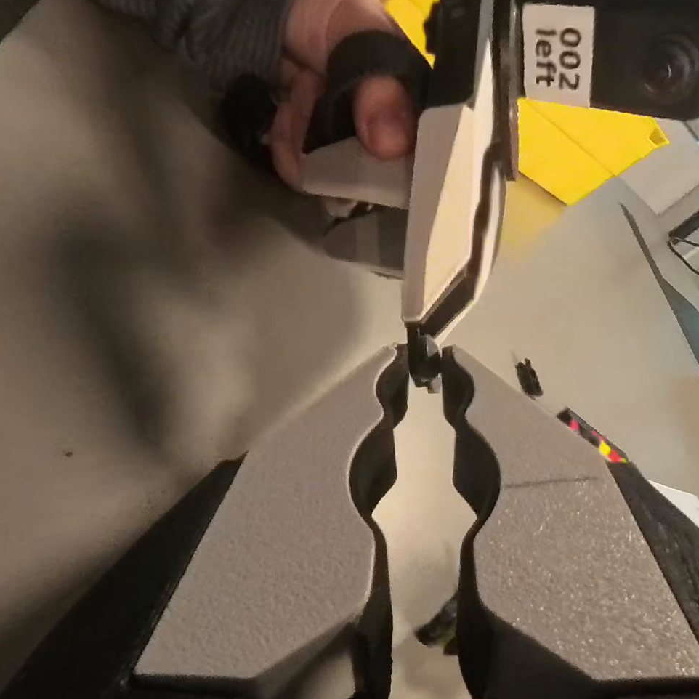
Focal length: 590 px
Of pixel column 115, row 429 and pixel column 427, row 579, the one sitting further away is pixel column 427, row 579.
From the lens, pixel column 83, row 92 is about twenty-two centimetres away.
Along the camera's viewing axis, pixel column 317, row 633 is seven centimetres out.
